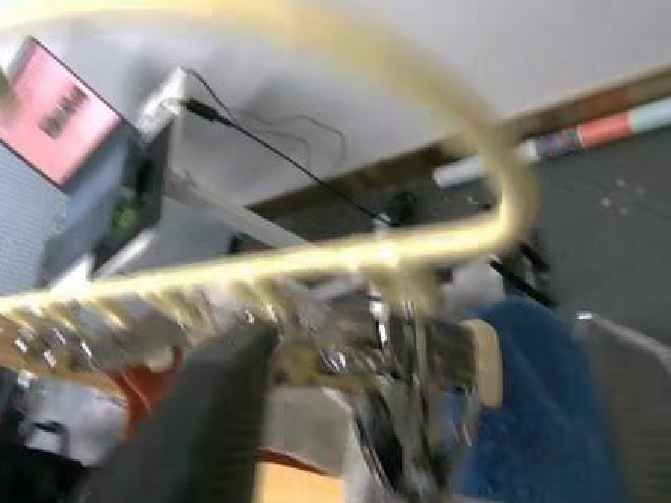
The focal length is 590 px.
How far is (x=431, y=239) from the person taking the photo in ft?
0.368

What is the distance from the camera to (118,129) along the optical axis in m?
1.288

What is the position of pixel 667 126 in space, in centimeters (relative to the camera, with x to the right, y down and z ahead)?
(62.0, -23.4, 106.5)

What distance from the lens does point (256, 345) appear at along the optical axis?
0.317 feet

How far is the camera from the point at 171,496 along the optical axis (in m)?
0.070

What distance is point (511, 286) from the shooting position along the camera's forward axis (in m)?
1.112

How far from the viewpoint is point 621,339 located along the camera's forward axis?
0.300ft

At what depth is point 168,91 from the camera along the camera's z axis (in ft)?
3.990

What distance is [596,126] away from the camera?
1.158m

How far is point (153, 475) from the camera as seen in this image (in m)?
0.073

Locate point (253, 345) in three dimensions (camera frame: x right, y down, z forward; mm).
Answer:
(-13, 15, 96)
